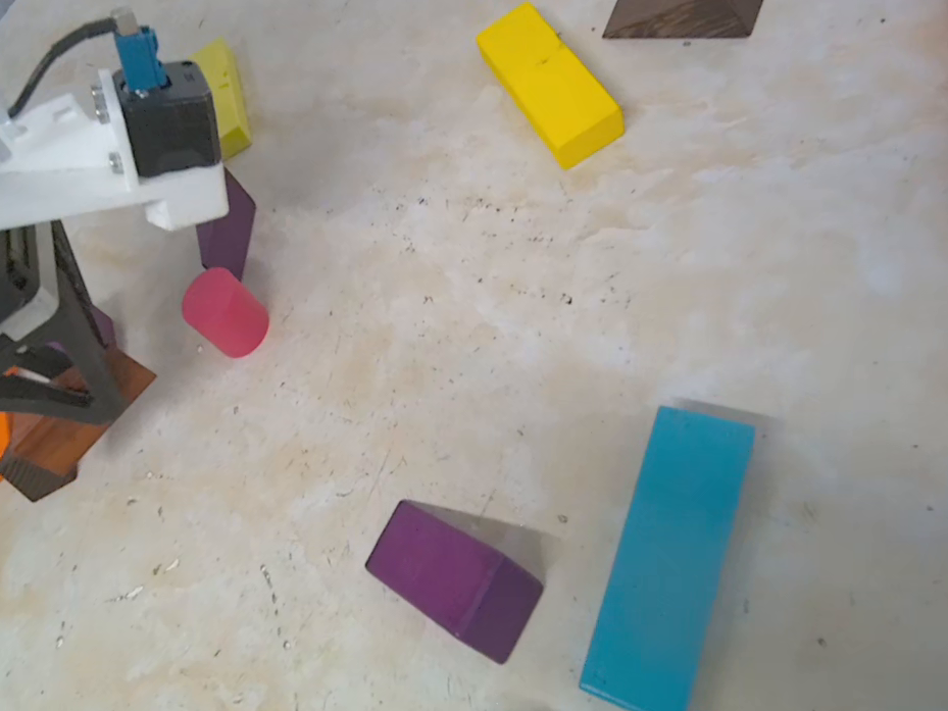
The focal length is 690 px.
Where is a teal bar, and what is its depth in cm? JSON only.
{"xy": [644, 655], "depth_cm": 20.3}
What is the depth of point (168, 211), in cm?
24.5
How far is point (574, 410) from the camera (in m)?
0.255
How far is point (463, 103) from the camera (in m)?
0.342
